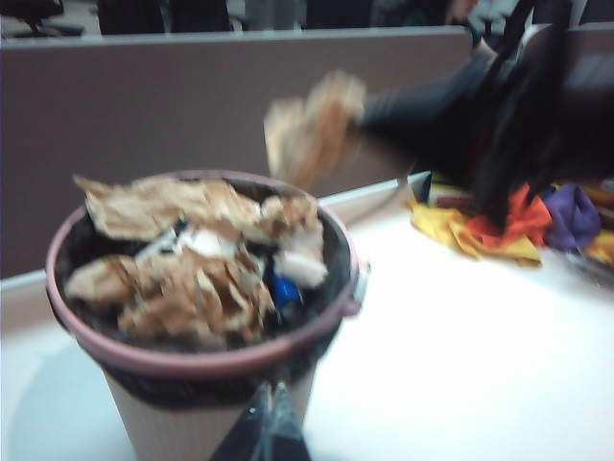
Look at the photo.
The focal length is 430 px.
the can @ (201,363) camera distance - 27.8 centimeters
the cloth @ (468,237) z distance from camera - 85.6 centimeters
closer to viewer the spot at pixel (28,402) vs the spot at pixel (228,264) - the spot at pixel (228,264)
